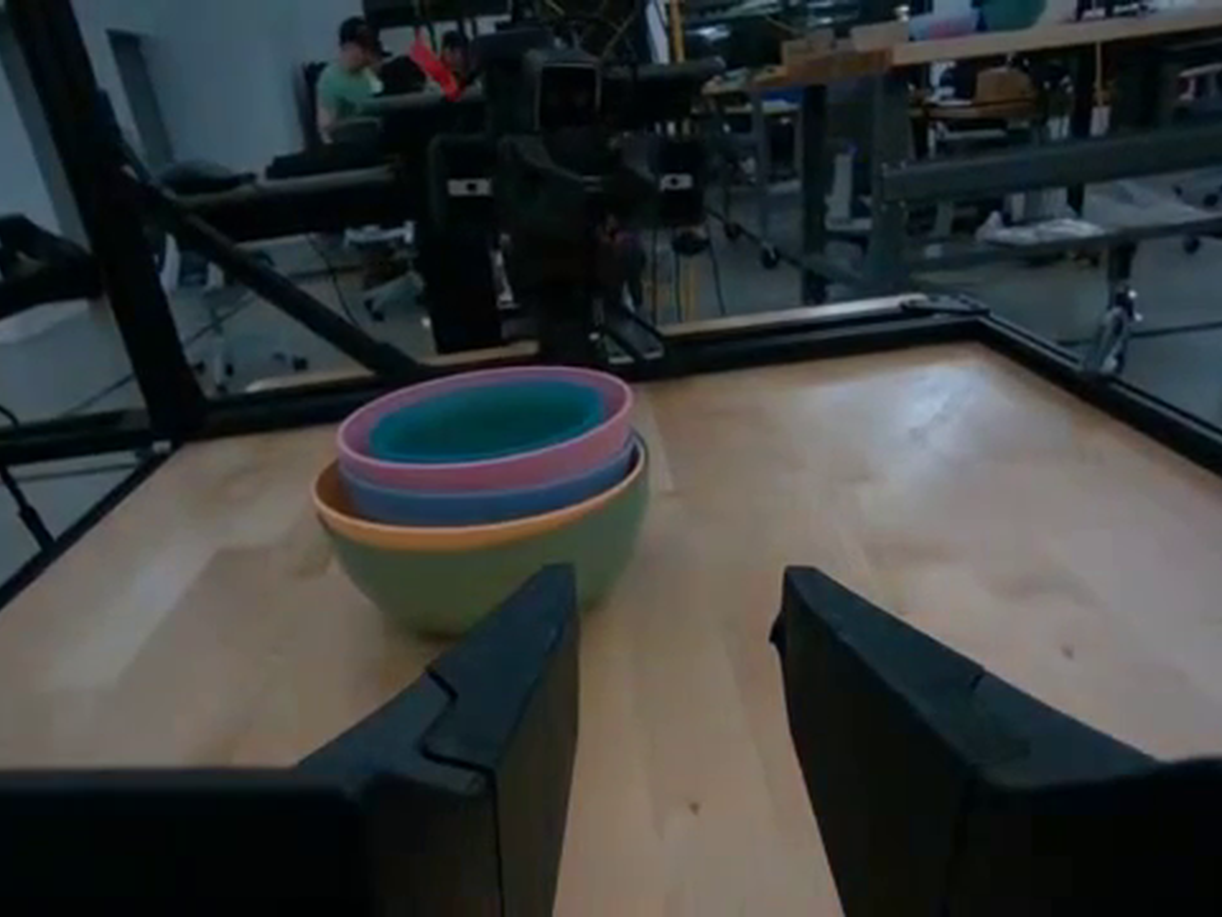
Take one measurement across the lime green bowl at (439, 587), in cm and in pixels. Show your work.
True size ≈ 13.6 cm
Opposite edges: (355, 581), (640, 523)
Size in the image = √((640 − 355)² + (581 − 523)²) = 291 px
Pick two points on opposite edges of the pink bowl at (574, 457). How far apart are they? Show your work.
True size ≈ 14.3 cm
Opposite edges: (340, 445), (629, 416)
Size in the image = √((629 − 340)² + (445 − 416)²) = 290 px
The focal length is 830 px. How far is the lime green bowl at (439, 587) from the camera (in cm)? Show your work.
Distance from the camera = focal length × true size / size in the image = 830 × 13.6 / 291 = 38.8 cm
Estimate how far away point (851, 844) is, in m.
0.080
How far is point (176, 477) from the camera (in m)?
0.675
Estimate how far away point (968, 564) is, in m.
0.419
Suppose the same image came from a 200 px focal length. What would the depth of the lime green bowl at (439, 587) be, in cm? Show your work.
Distance from the camera = focal length × true size / size in the image = 200 × 13.6 / 291 = 9.3 cm
